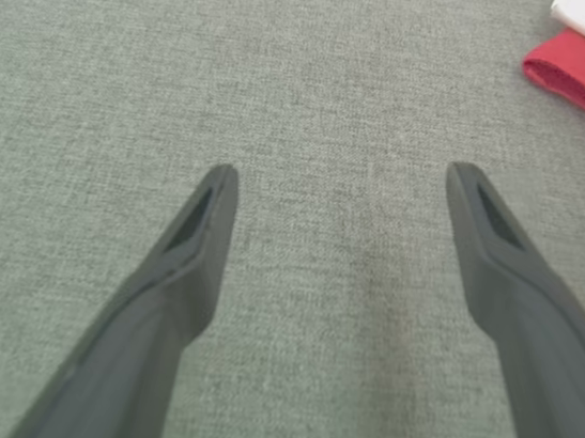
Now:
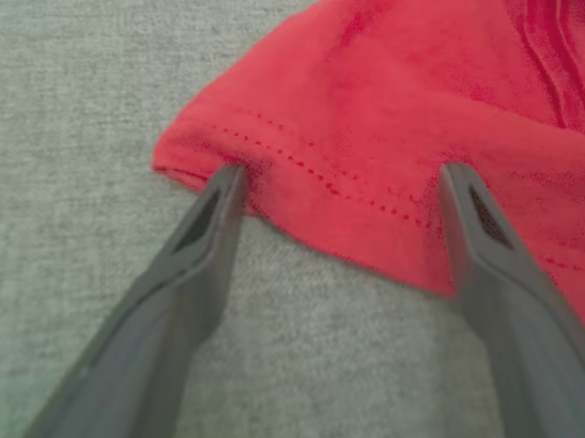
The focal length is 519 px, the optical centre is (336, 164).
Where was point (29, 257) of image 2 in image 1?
[465, 97]
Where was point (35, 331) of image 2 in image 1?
[475, 126]
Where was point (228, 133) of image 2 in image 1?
[561, 64]
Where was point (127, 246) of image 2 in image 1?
[509, 104]
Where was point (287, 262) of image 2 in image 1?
out of view
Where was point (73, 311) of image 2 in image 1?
[490, 123]
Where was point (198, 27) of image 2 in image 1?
[521, 17]
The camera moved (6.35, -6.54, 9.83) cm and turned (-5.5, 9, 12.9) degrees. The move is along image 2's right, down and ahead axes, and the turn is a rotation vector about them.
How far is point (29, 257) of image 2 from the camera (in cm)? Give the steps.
In image 1: (465, 97)
Lens distortion: small
With the camera's turn undone = (465, 97) rotated by (5.5, -9, -12.9) degrees = (360, 30)
Parallax in x = 360 - 29 = 331 px
Pixels from centre = 360 - 336 = 24 px
Depth = (focal length * move right - pixels from centre * move ahead) / parallax = (519 * 6.35 - 24 * 9.83) / 331 = (3295.65 - 235.92) / 331 = 3059.73 / 331 = 9.2 cm
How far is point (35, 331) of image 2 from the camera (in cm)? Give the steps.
In image 1: (475, 126)
Lens distortion: small
With the camera's turn undone = (475, 126) rotated by (5.5, -9, -12.9) degrees = (375, 57)
Parallax in x = 375 - 35 = 340 px
Pixels from centre = 375 - 336 = 39 px
Depth = (focal length * move right - pixels from centre * move ahead) / parallax = (519 * 6.35 - 39 * 9.83) / 340 = (3295.65 - 383.37) / 340 = 2912.28 / 340 = 8.6 cm
